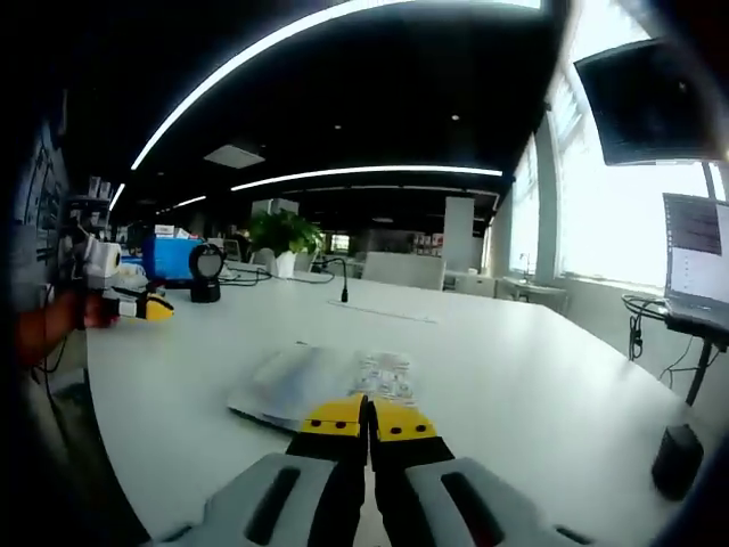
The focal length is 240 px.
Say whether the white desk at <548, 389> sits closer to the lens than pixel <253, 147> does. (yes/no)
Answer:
yes
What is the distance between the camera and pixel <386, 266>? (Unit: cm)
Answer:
132.2 cm
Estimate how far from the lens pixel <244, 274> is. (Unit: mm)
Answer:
986 mm
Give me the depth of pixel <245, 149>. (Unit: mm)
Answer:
3145 mm
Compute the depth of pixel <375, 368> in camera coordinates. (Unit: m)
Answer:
0.251 m
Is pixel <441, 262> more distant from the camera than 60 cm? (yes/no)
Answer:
yes
